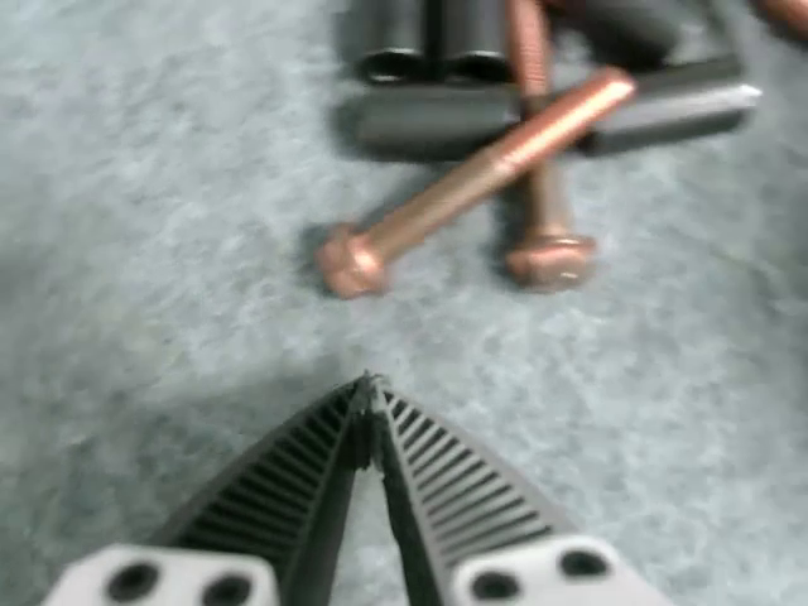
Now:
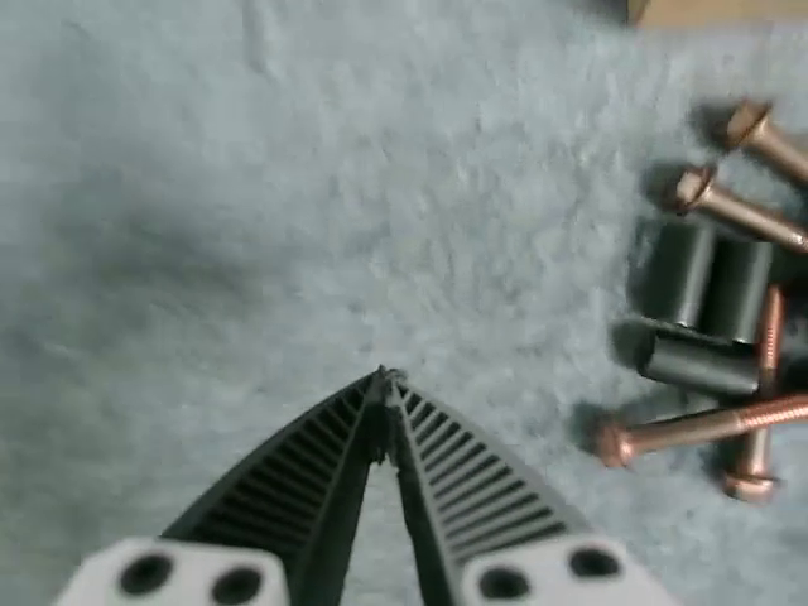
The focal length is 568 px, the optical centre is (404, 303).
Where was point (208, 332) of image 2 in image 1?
out of view
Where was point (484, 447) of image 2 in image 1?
on the gripper
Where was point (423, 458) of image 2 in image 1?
on the gripper
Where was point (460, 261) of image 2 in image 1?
[104, 82]
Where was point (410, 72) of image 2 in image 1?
out of view
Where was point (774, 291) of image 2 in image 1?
out of view
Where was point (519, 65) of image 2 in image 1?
out of view
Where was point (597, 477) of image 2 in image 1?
[352, 328]
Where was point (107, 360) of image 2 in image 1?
out of view
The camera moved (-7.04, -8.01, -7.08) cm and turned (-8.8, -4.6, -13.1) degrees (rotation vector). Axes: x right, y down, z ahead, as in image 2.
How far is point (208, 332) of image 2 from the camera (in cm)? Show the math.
Same point in image 1: out of view, so can't triangulate
Depth ≈ 23.0 cm
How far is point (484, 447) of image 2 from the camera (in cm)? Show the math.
Same point in image 1: it moves with the camera, so can't triangulate
Depth ≈ 10.3 cm
